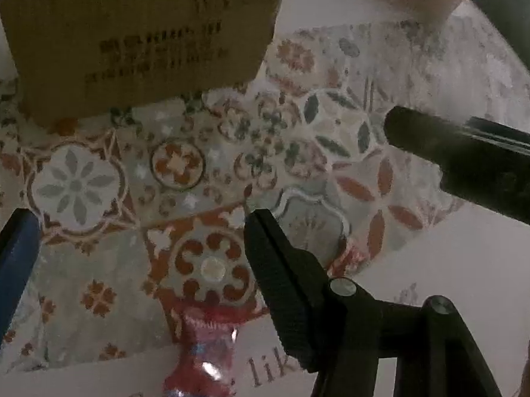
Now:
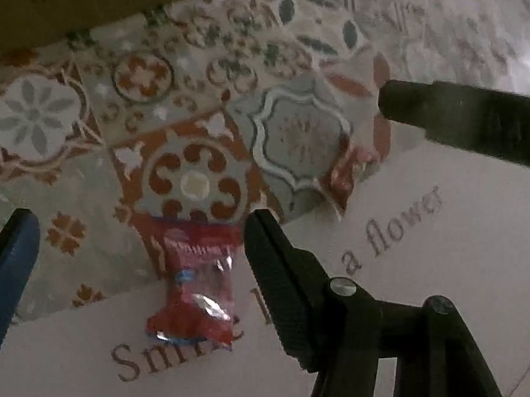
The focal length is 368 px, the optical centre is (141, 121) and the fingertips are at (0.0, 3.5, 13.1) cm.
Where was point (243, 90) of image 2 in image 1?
[264, 187]
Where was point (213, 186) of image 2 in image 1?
[228, 272]
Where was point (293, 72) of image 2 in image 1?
[309, 173]
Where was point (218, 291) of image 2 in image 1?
[222, 360]
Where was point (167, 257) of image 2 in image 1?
[184, 329]
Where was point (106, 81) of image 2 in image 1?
[145, 164]
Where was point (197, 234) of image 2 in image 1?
[211, 313]
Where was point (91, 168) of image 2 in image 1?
[125, 244]
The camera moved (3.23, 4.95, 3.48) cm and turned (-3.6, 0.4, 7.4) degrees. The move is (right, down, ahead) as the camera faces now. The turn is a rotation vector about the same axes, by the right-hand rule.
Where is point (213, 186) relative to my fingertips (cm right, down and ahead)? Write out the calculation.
Match in image 1: (228, 272)
Lens distortion: too large to triangulate
Depth ≈ 24.3 cm
Right of the camera ≈ 4.9 cm
Down from the camera ≈ 4.5 cm
From the fingertips = (right, down, depth) − fingertips = (4.9, 4.5, 24.3) − (0.0, 3.5, 13.1) = (4.9, 1.0, 11.2) cm
Between the fingers? no
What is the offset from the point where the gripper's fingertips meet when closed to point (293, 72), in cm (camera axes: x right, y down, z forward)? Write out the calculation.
Match in image 1: (309, 173)
Lens distortion: too large to triangulate
Depth ≈ 28.9 cm
Right of the camera ≈ 12.8 cm
Down from the camera ≈ -4.1 cm
From the fingertips = (right, down, depth) − fingertips = (12.8, -4.1, 28.9) − (0.0, 3.5, 13.1) = (12.8, -7.6, 15.8) cm
Between the fingers? no
